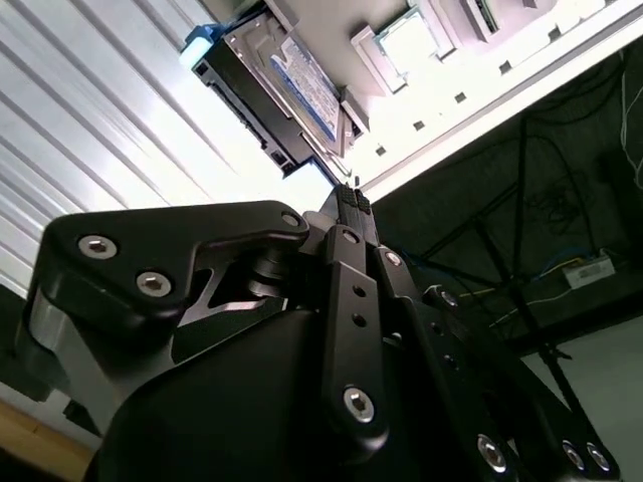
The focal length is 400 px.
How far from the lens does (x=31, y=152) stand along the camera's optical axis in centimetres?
37.6

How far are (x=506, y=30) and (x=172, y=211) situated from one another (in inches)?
12.07

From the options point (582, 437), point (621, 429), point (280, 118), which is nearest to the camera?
point (582, 437)

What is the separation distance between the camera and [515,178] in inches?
48.19

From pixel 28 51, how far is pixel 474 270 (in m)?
1.364

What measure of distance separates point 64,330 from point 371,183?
1.090ft

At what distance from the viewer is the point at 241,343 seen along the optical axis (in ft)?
0.245

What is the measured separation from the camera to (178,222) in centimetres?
9.0

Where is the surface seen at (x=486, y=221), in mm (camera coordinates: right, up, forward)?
(545, 58, 1297)

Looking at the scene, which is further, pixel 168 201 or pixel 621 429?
pixel 621 429

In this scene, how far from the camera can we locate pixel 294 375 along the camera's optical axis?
74 millimetres

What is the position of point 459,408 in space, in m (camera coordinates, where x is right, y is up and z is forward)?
(0.026, -0.031, 0.073)

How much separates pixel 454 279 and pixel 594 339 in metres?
0.606

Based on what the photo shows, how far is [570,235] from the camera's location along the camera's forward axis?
1328 mm

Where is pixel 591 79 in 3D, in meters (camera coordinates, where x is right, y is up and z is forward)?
(0.743, 0.437, 1.077)

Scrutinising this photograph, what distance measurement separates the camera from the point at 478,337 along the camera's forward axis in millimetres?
107

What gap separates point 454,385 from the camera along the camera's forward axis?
78 mm

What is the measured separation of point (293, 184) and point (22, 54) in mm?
291

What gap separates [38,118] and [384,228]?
1.103 m

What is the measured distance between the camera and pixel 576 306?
1488 millimetres

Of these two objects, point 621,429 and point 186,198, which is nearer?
point 186,198

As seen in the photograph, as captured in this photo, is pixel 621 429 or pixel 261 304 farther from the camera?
pixel 621 429

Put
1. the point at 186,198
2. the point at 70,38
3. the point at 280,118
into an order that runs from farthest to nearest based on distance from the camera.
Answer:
1. the point at 186,198
2. the point at 70,38
3. the point at 280,118
